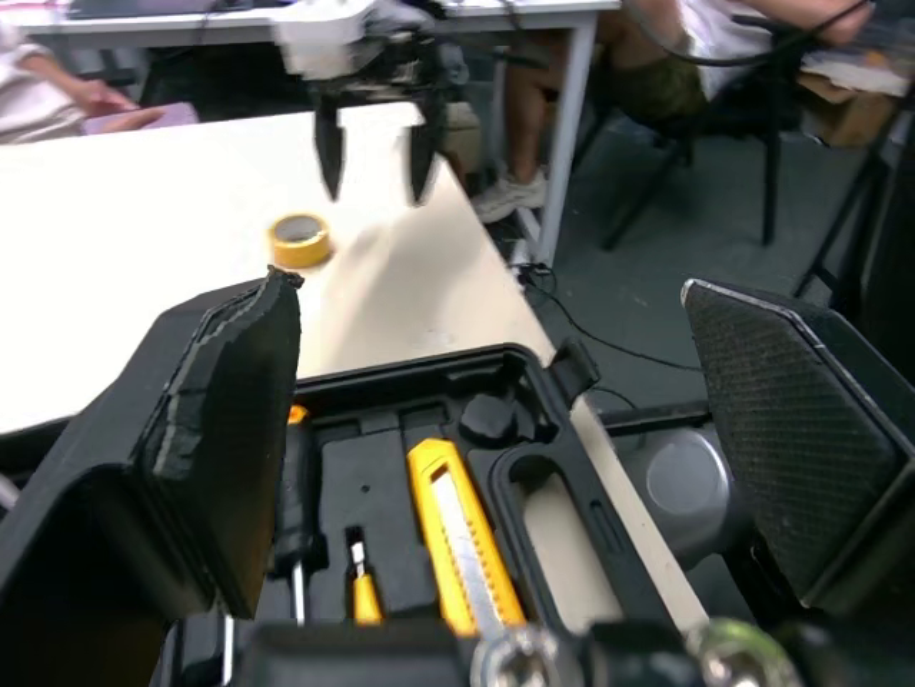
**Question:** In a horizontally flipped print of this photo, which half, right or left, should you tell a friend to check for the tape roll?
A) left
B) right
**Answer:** B

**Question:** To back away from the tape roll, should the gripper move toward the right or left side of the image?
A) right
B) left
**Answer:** A

